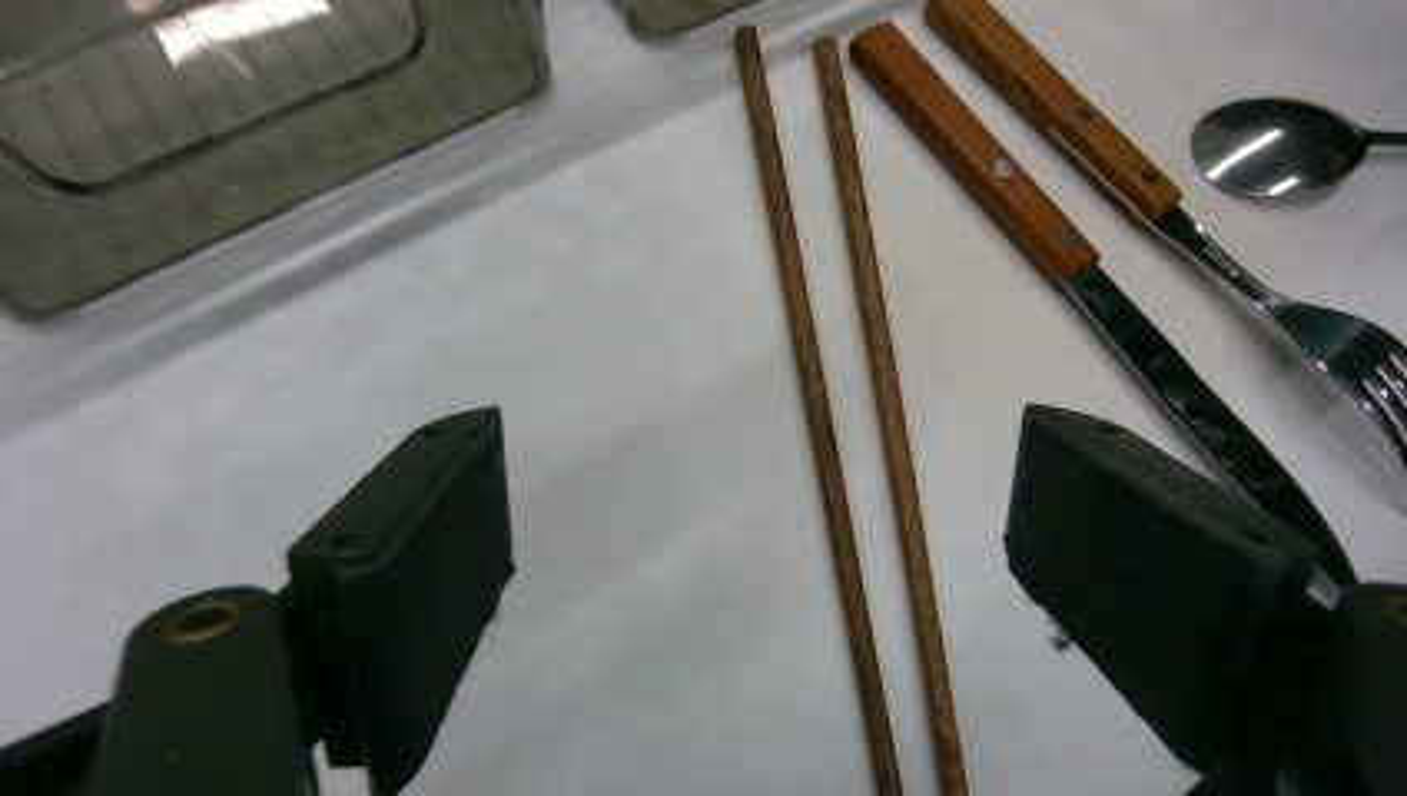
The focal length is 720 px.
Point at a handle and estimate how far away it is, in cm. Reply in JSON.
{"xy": [897, 71], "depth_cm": 21.5}
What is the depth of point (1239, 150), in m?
0.225
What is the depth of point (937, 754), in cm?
15.9
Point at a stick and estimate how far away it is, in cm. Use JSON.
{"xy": [748, 51], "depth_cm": 22.1}
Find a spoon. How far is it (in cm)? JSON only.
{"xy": [1275, 147], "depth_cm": 22.5}
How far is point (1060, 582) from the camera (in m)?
0.089
